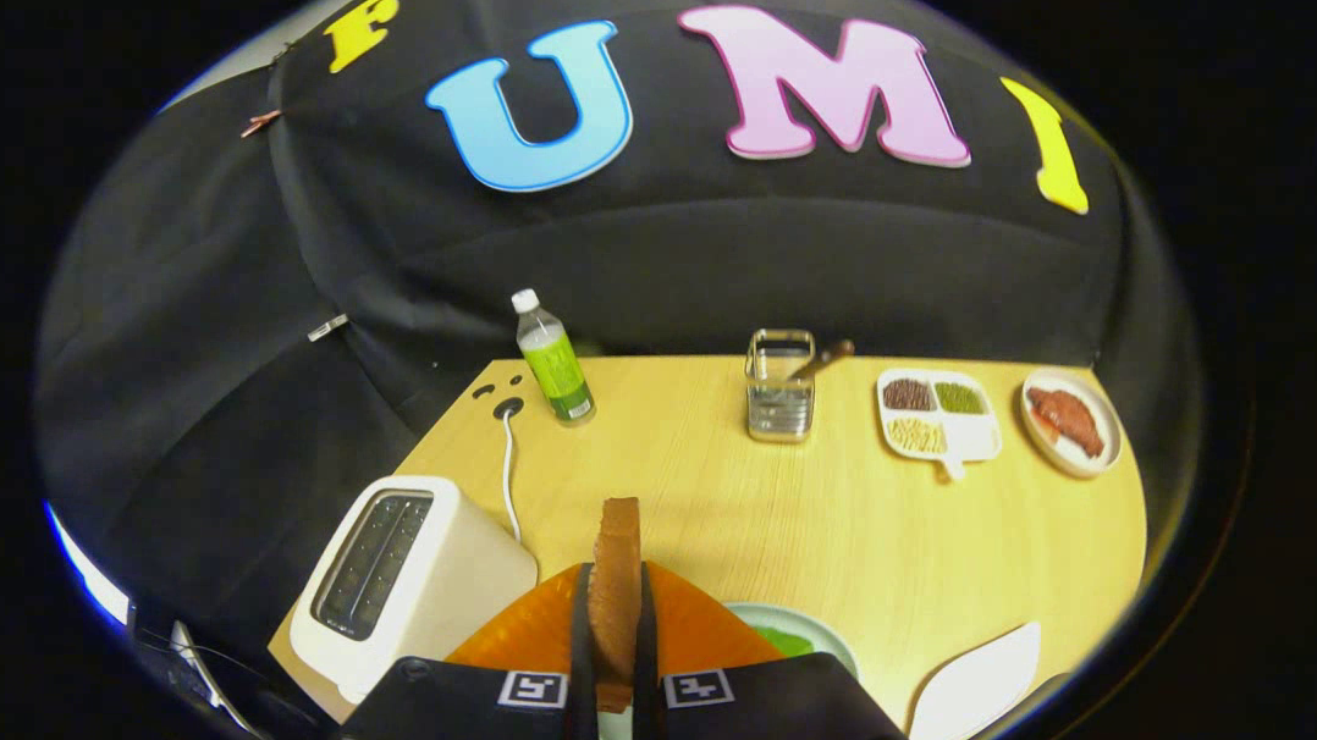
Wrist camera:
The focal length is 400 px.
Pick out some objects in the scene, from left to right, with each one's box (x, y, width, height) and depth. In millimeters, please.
white toaster: [290, 475, 248, 230], 206 mm
green plastic bottle: [512, 288, 83, 135], 474 mm
clear glass container: [744, 328, 72, 115], 424 mm

